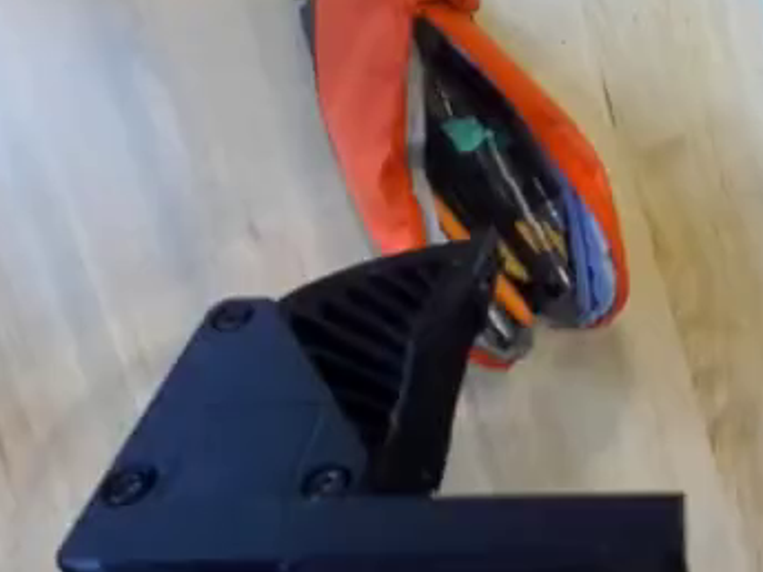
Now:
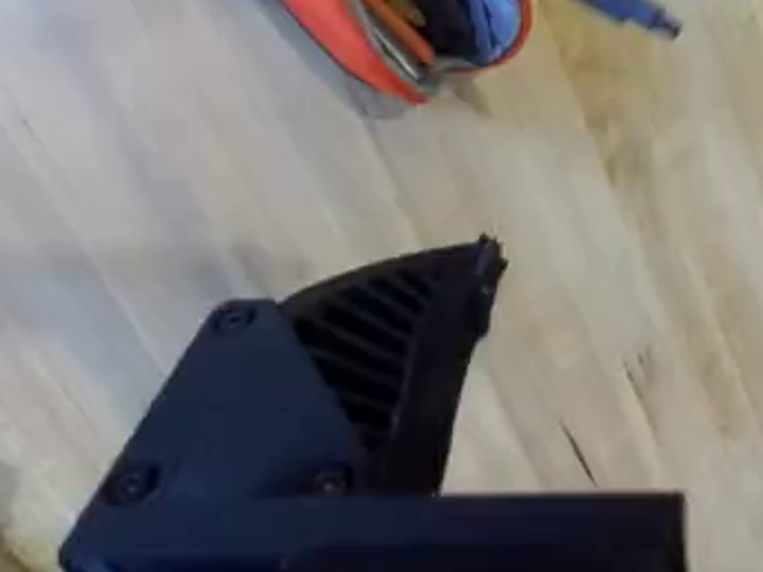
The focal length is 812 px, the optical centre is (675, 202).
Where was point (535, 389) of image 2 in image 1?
out of view
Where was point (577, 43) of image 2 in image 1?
[691, 298]
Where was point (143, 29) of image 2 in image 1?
[263, 273]
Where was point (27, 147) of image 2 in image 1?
[135, 381]
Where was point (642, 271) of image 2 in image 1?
[738, 553]
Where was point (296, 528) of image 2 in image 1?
on the gripper
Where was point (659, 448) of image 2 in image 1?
out of view
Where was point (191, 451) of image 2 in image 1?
on the gripper
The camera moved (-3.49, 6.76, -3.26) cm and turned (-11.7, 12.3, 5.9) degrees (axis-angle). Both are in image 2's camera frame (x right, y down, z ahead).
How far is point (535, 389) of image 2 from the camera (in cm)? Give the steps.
Same point in image 1: out of view, so can't triangulate
Depth by eye ≈ 54.5 cm
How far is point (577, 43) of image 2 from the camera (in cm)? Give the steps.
Same point in image 1: (691, 298)
Lens distortion: small
Without the rotation = (691, 298) rotated by (11.7, -12.3, -5.9) degrees = (516, 138)
Disparity in y = 138 - 43 = 95 px
Pixels from centre = 138 - 202 = -64 px
Depth = (focal length * move down - pixels from centre * move ahead) / disparity = (812 * 6.76 - (-64) * (-3.26)) / 95 = (5489.12 - 208.64) / 95 = 5280.48 / 95 = 55.6 cm
